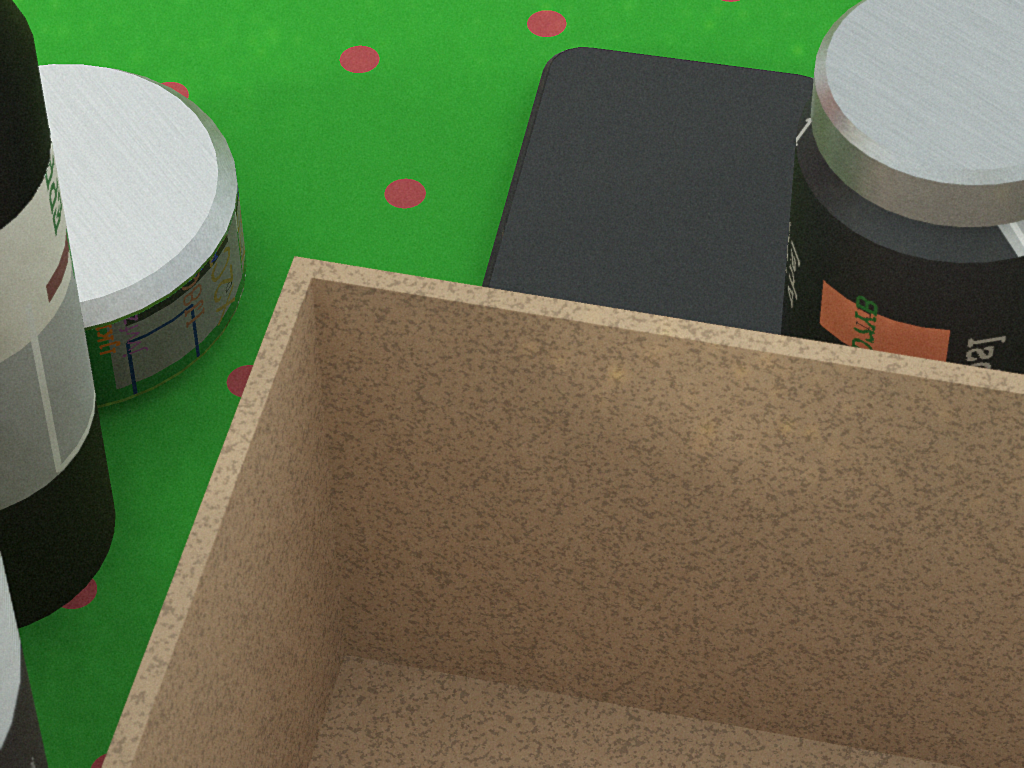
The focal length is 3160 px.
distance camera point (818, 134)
23.2 inches

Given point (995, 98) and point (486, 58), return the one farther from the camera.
point (486, 58)

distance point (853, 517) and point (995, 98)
3.2 inches

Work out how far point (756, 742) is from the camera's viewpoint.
25.6 inches

